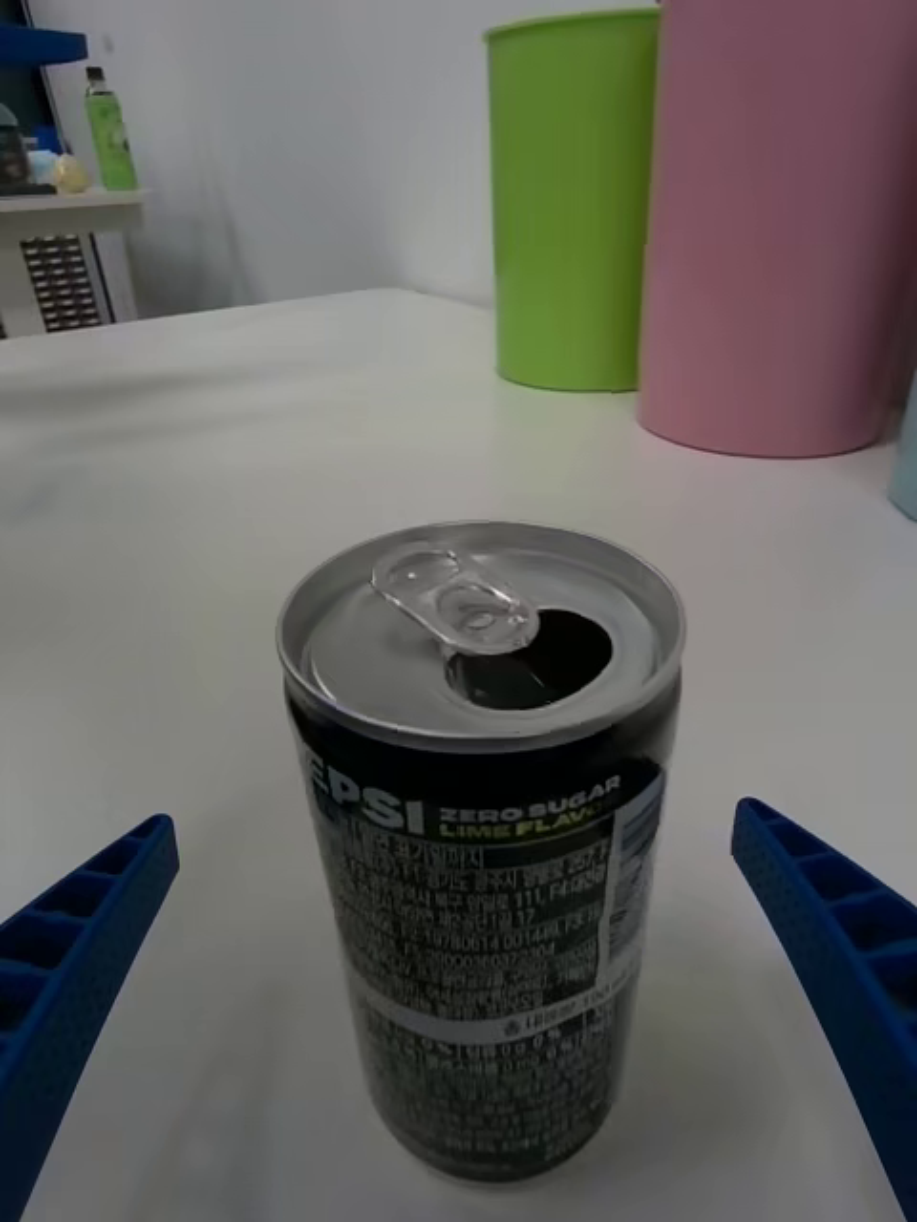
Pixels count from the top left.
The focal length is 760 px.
Operator: Please work out how wide the can at pixel (x=486, y=760) is.
[A] 4.4 centimeters
[B] 2.8 centimeters
Robot: A
Operator: Could you tell me how long the can at pixel (x=486, y=760) is in the real world?
[A] 11.1 centimeters
[B] 21.1 centimeters
Robot: A
Operator: Which is at less depth: the pink bin at pixel (x=782, y=249) or the green bin at pixel (x=572, y=125)?
[A] the pink bin
[B] the green bin
Robot: A
Operator: The can at pixel (x=486, y=760) is how far from the camera?
[A] 3.7 centimeters
[B] 7.8 centimeters
Robot: B
Operator: How distant is the can at pixel (x=486, y=760) from the green bin at pixel (x=572, y=125)?
[A] 160.3 centimeters
[B] 90.3 centimeters
[C] 50.9 centimeters
Robot: C
